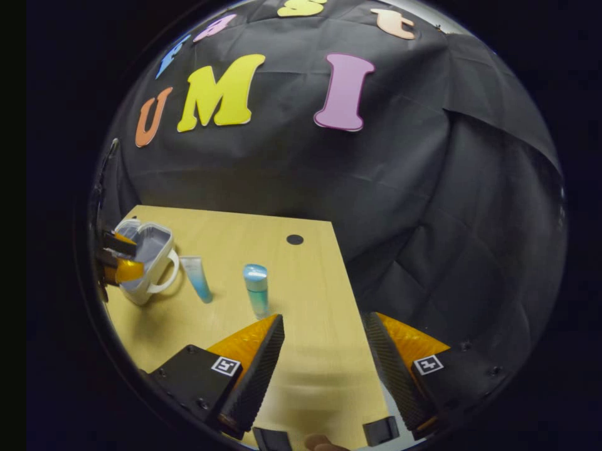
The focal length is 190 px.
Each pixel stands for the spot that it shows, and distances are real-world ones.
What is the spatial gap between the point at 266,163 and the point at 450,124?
0.778 metres

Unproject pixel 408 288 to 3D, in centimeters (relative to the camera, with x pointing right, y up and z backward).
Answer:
(50.1, -33.3, -74.3)

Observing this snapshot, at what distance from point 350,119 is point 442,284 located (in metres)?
0.787

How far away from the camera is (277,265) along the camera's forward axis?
48.4 cm

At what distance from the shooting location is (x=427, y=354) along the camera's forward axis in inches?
2.32

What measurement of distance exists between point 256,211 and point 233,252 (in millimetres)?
241

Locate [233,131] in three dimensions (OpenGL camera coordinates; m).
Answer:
(-0.241, 0.362, -0.527)

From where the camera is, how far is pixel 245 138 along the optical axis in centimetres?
54.4

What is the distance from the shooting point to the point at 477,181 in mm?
436

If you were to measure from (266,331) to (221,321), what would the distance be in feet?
0.917

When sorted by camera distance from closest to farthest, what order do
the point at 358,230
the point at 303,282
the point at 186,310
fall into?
the point at 186,310, the point at 303,282, the point at 358,230

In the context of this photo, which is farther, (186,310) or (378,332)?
(186,310)

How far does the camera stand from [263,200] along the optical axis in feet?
2.218

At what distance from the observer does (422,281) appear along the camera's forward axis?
0.675 meters

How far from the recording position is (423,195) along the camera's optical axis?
65.5 centimetres

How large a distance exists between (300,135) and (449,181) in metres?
0.609

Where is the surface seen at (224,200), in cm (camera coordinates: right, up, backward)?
(-29.4, 11.3, -67.1)

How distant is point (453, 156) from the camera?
0.529 m

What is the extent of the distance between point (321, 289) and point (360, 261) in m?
0.469

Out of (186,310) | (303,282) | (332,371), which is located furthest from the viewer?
(303,282)

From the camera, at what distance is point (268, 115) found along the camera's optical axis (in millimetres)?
499

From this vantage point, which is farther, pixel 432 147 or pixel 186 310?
pixel 432 147

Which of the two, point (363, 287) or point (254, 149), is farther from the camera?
point (363, 287)
